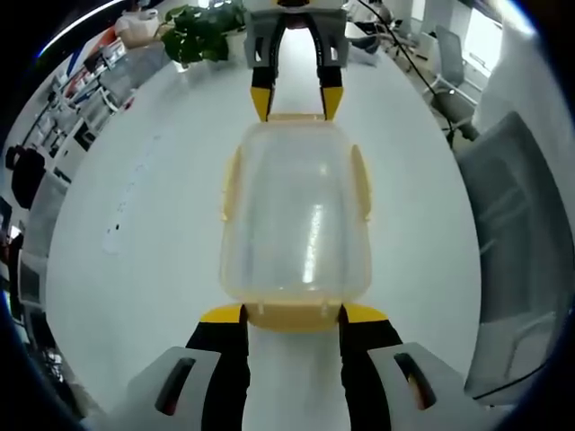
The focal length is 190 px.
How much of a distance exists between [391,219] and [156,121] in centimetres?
54.5

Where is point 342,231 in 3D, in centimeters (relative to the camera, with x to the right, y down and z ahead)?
(5.3, 1.6, 19.6)

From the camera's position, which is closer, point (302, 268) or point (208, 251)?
point (302, 268)

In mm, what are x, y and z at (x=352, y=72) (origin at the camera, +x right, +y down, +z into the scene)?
(156, -371, 372)

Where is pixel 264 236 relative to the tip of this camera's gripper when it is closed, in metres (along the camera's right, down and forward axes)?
(-0.027, -0.029, 0.075)

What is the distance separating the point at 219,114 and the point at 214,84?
0.180 m

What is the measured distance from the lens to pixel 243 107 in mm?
319

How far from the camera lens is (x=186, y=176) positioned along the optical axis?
0.845 feet

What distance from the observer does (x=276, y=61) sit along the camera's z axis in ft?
0.488

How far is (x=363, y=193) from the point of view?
21.8 cm

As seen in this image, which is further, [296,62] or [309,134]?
[296,62]

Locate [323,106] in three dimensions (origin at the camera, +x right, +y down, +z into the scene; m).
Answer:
(0.034, -0.117, 0.178)

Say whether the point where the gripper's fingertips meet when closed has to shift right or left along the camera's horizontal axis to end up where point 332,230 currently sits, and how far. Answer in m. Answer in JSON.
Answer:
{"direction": "right", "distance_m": 0.045}

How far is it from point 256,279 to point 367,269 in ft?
0.379

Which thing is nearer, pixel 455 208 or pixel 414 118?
pixel 455 208

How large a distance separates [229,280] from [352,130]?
0.275m

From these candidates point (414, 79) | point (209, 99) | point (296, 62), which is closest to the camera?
point (209, 99)

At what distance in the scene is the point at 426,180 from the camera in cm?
22.7

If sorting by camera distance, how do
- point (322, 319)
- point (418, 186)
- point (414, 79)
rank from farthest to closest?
1. point (414, 79)
2. point (418, 186)
3. point (322, 319)

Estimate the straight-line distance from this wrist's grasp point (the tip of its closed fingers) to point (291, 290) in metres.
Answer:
0.053

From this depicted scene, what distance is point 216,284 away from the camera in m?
0.190

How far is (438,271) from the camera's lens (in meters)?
0.175

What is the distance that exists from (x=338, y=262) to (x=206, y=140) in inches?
11.12

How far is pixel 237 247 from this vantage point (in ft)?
0.667

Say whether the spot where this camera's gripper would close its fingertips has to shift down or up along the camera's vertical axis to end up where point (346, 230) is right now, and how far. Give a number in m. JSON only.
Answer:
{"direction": "up", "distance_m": 0.035}

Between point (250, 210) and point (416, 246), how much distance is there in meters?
0.202

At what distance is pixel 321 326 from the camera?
0.371 ft
